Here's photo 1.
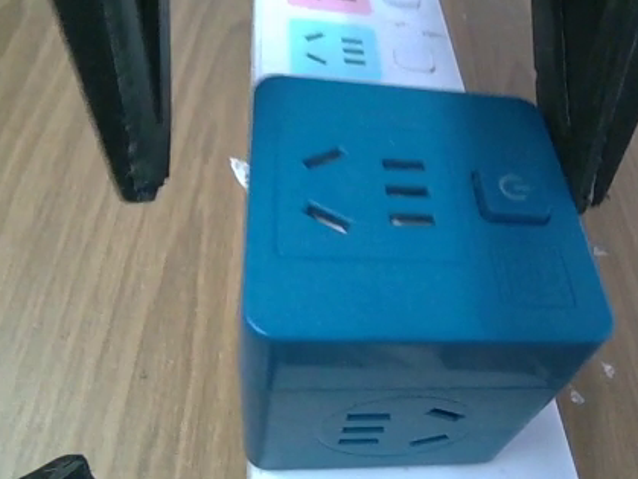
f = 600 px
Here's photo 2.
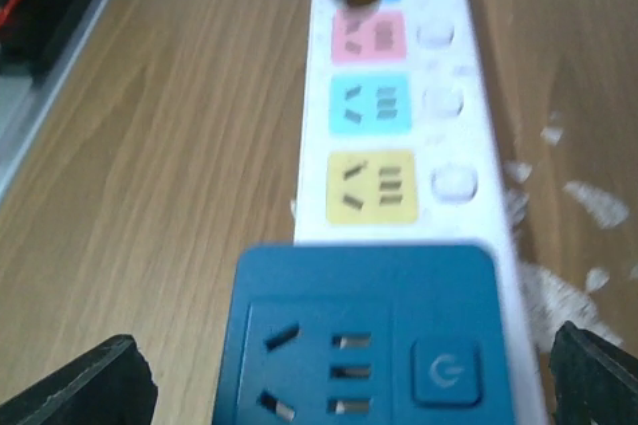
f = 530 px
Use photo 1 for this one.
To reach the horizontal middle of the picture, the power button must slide left.
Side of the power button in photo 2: right.
